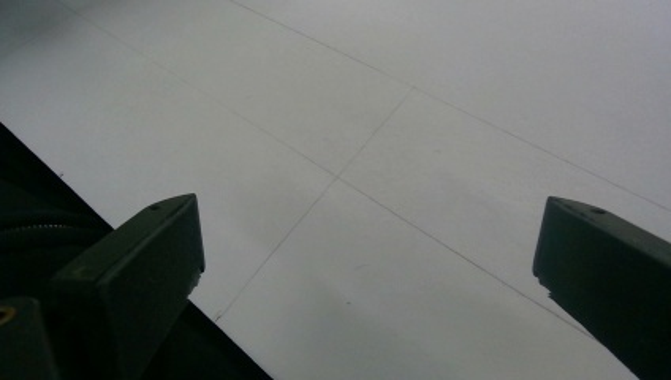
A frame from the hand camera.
Operator: What is the distance between the surface at column 86, row 143 and the surface at column 64, row 53, measured point to point (mm)?
Robot: 109 mm.
Operator: Identify the one closer to the camera: the surface at column 415, row 217 or the surface at column 86, row 143.
Robot: The surface at column 415, row 217.
Operator: Of the surface at column 575, row 331 and the surface at column 64, row 53, which is a longer way from the camera?
Robot: The surface at column 64, row 53.
Operator: Nearer to camera: the surface at column 518, row 219, or the surface at column 168, row 279?
Robot: The surface at column 168, row 279.
Operator: Can you tell if the surface at column 380, row 138 is more than 100 mm away from the camera? Write 1 for yes and 0 for no.
Robot: 1
